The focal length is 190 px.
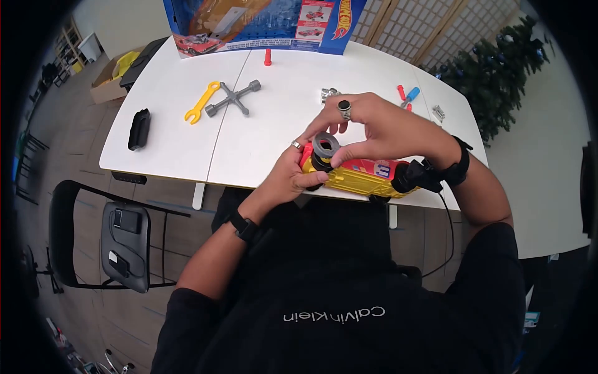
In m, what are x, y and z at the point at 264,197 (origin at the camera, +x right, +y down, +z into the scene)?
(-0.063, 0.012, 0.304)

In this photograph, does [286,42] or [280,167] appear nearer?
[280,167]

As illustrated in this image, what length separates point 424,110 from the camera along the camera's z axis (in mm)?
501

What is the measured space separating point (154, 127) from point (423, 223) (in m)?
1.625

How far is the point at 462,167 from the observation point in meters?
0.190

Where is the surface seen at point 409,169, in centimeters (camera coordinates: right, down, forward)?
(15.7, -3.1, 25.3)

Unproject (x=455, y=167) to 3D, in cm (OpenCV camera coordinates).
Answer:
(20.2, -3.0, 19.5)

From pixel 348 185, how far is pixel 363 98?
0.179m

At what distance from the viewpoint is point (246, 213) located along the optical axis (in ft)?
1.006

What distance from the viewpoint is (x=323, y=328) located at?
175 mm

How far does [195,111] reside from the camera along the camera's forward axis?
1.217ft

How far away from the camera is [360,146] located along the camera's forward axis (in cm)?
21.8

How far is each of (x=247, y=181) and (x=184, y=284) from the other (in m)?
0.236

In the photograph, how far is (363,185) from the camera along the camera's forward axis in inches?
13.01

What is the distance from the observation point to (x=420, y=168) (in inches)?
9.56

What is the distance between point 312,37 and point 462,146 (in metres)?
0.488

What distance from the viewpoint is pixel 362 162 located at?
0.938 ft

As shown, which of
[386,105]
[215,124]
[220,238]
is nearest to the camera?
[386,105]

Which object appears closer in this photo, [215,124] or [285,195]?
[285,195]

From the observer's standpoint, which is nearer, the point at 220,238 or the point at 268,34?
the point at 220,238

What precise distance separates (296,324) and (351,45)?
2.485 ft

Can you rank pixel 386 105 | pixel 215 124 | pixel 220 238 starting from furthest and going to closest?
pixel 215 124 → pixel 220 238 → pixel 386 105

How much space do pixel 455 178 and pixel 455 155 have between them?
0.041 meters
